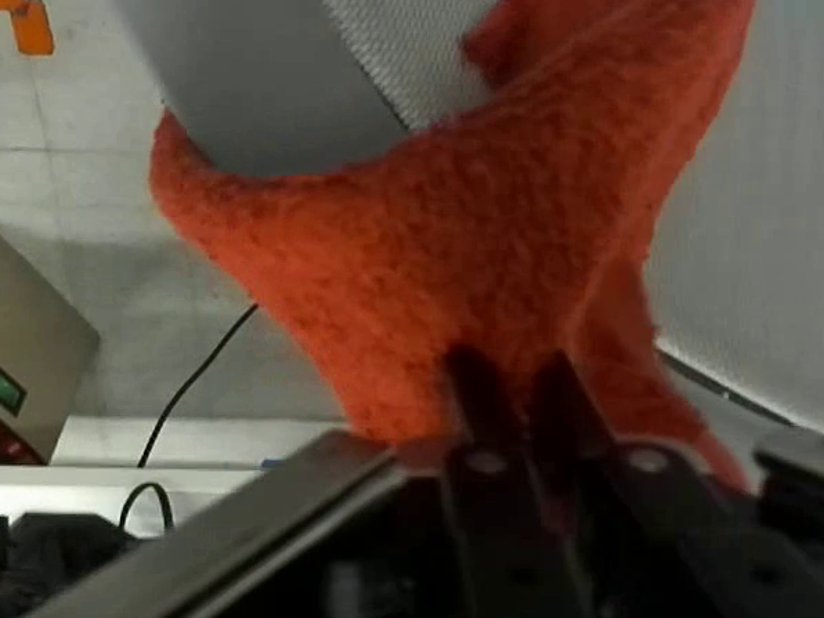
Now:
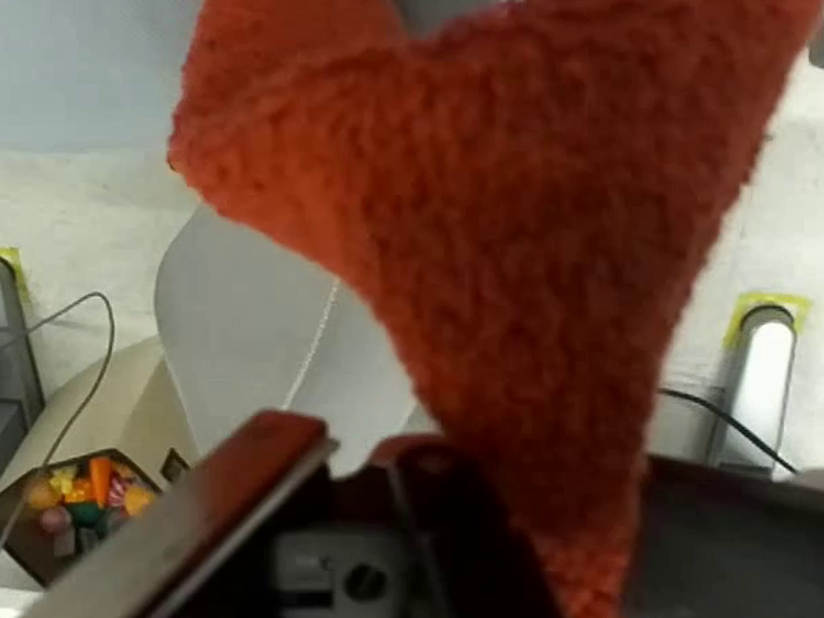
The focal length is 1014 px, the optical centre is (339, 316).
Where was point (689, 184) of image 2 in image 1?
moved
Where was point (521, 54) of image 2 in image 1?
moved
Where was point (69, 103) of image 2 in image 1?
out of view
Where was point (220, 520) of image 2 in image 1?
on the gripper
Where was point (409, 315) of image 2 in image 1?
moved
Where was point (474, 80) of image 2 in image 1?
moved
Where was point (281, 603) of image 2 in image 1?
on the gripper
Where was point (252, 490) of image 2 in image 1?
on the gripper
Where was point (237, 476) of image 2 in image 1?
on the gripper
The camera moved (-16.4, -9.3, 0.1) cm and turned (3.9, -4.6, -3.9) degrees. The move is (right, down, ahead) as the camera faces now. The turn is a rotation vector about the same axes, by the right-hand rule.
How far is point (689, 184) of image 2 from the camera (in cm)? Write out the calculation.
In image 1: it moved, so can't triangulate
Depth ≈ 13.8 cm
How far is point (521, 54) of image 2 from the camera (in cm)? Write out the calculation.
In image 1: it moved, so can't triangulate
Depth ≈ 13.4 cm
